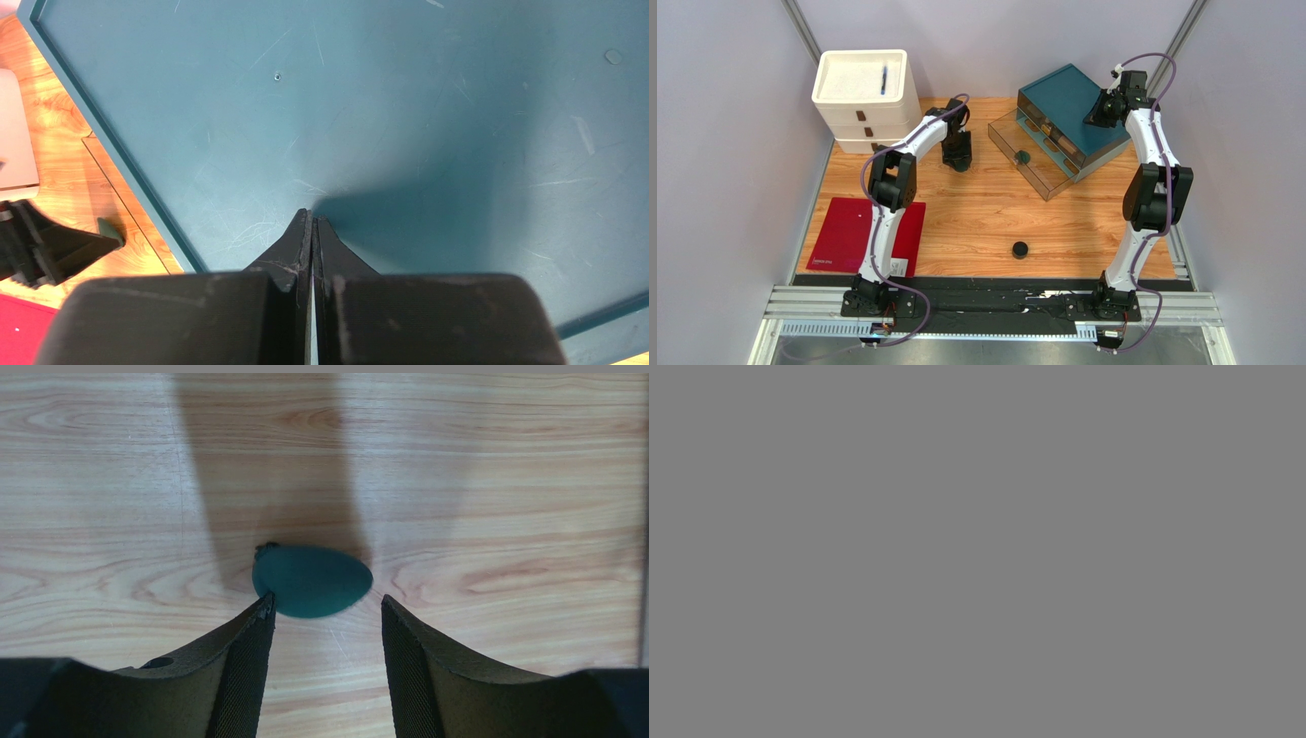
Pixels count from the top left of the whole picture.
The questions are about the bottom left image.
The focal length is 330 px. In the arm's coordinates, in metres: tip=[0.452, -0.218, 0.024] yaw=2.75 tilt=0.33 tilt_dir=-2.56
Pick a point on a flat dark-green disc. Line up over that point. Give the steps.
Flat dark-green disc: pixel (311, 579)
Spot straight below the gripper: (327, 601)
Gap right in the image ~ -0.006 m
Gap up in the image ~ 0.013 m
Image right, in the arm's axes = (cos(yaw), sin(yaw)) = (cos(2.75), sin(2.75)) = (-0.924, 0.382)
Image up, in the arm's axes = (-sin(yaw), cos(yaw)) = (-0.382, -0.924)
Move = gap right * image right + gap up * image up = -0.006 * (-0.924, 0.382) + 0.013 * (-0.382, -0.924) = (0.001, -0.014) m
Goal = tip + move = (0.452, -0.218) + (0.001, -0.014) = (0.453, -0.232) m
Distance to move = sqrt(0.001**2 + (-0.014)**2) = 0.014 m
Lined up already (within 0.02 m)? 0.014 < 0.02, so yes
